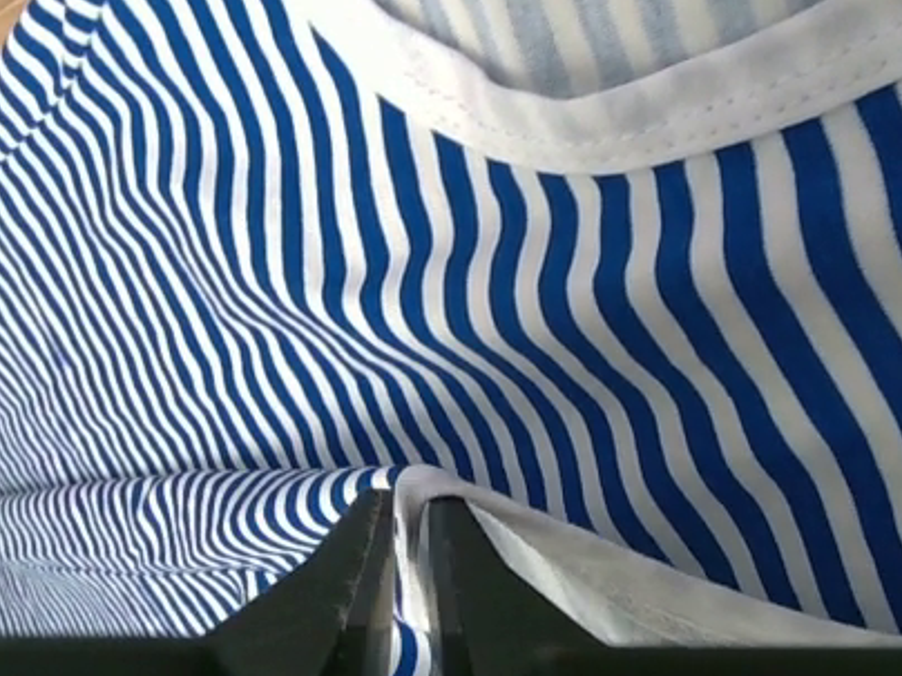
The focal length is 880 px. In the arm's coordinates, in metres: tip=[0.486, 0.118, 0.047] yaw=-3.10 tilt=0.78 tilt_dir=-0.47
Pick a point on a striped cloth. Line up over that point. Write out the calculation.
Striped cloth: at (769, 313)
Going straight down, the gripper lands at: (512, 429)
Gap right in the image ~ 0.045 m
Gap up in the image ~ 0.039 m
Image right, in the arm's axes = (cos(yaw), sin(yaw)) = (cos(-3.10), sin(-3.10)) = (-0.999, -0.042)
Image up, in the arm's axes = (-sin(yaw), cos(yaw)) = (0.042, -0.999)
Move = gap right * image right + gap up * image up = 0.045 * (-0.999, -0.042) + 0.039 * (0.042, -0.999) = (-0.043, -0.041) m
Goal = tip + move = (0.486, 0.118) + (-0.043, -0.041) = (0.443, 0.077) m
Length of the move = sqrt((-0.043)**2 + (-0.041)**2) = 0.059 m
Lined up already (within 0.02 m)? 0.059 >= 0.02, so no
